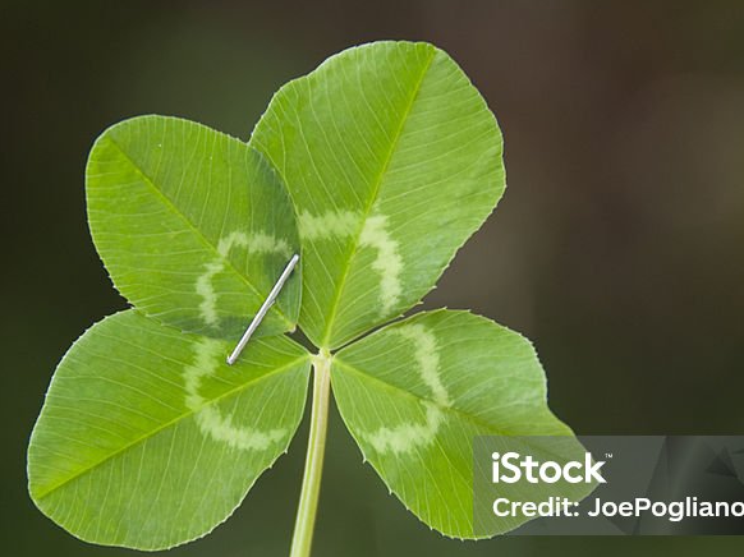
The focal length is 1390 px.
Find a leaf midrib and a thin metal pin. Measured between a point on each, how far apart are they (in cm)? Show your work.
Leaf midrib: pixel (373, 197), depth ≈ 13.0 cm
Thin metal pin: pixel (263, 308), depth ≈ 12.7 cm
Difference across the image ≈ 1.5 cm
Depth difference = 13.0 − 12.7 = 0.3 cm
Straight-line distance = √(difference across the image² + depth difference²) = √(1.5² + 0.3²) = 1.5 cm
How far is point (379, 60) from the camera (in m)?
0.127
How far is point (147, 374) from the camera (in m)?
0.130
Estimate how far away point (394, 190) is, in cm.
13.1
